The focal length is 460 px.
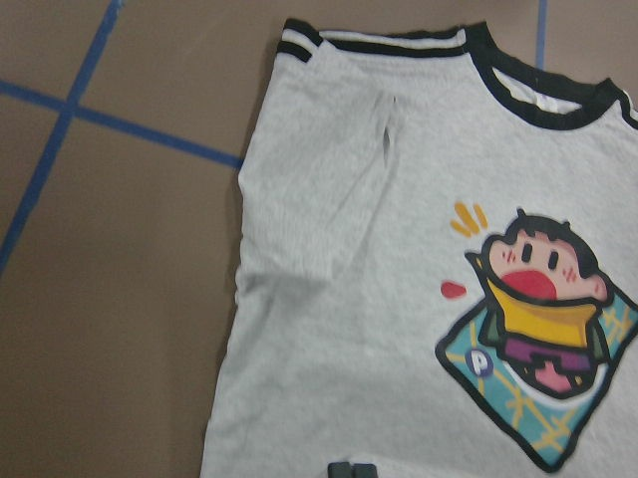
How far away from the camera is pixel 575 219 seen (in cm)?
44.7

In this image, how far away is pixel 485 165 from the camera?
0.437 metres

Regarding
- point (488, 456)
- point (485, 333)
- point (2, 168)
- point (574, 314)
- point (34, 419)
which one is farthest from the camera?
point (574, 314)

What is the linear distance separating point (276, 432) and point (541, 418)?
219 mm

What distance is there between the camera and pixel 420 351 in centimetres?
36.6

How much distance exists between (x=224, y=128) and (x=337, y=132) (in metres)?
0.095

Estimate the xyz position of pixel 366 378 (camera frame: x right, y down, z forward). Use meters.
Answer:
(0.035, 0.103, 0.348)

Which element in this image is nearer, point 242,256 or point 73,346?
point 73,346

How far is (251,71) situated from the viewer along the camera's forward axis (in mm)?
400

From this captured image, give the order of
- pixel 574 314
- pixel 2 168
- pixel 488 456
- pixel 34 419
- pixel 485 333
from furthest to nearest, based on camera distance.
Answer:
pixel 574 314
pixel 485 333
pixel 488 456
pixel 2 168
pixel 34 419

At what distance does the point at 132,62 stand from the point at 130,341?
0.223 metres

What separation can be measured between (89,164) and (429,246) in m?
0.278

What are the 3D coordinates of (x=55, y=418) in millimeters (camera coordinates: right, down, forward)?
(-171, 114, 298)

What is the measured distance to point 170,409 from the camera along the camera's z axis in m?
0.316

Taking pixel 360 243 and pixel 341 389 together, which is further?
pixel 360 243

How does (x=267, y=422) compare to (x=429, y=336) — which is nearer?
(x=267, y=422)

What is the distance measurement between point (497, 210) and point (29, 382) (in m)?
0.394

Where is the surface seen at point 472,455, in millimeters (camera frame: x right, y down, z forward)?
(117, 165, 356)

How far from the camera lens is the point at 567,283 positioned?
1.388 ft

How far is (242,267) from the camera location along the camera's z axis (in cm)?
35.4

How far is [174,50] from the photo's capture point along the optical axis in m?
0.388

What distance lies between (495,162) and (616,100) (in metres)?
0.182

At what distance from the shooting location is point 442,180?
0.420m
